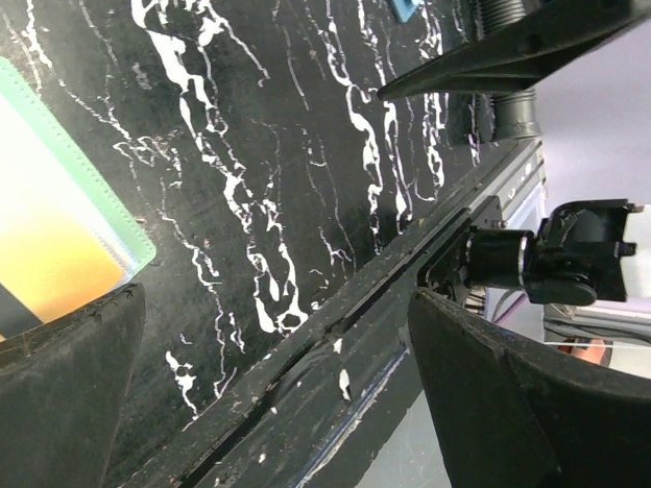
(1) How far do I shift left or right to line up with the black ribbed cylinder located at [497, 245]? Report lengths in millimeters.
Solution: right by 216 mm
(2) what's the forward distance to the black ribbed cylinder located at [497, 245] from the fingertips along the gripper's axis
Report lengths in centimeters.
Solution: approximately 20.1 cm
